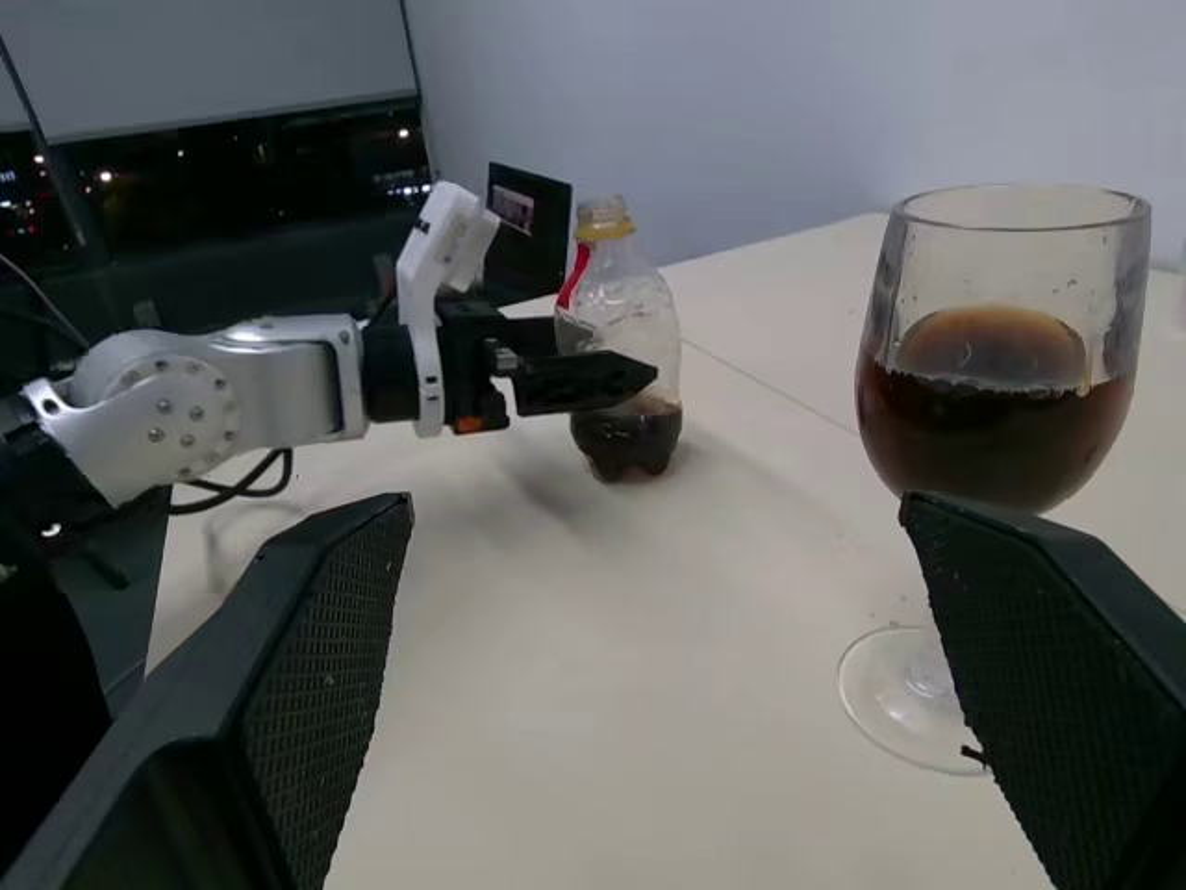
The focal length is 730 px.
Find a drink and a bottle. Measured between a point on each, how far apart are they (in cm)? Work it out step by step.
Drink: pixel (986, 408), depth ~ 18.2 cm
Bottle: pixel (616, 305), depth ~ 37.4 cm
Offset across the image ~ 10.5 cm
Depth offset = 37.4 - 18.2 = 19.2 cm
Straight-line distance = sqrt(offset across the image**2 + depth offset**2) = sqrt(10.5**2 + 19.2**2) = 21.9 cm
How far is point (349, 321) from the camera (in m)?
0.355
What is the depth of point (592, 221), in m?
0.367
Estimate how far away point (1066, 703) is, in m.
0.069
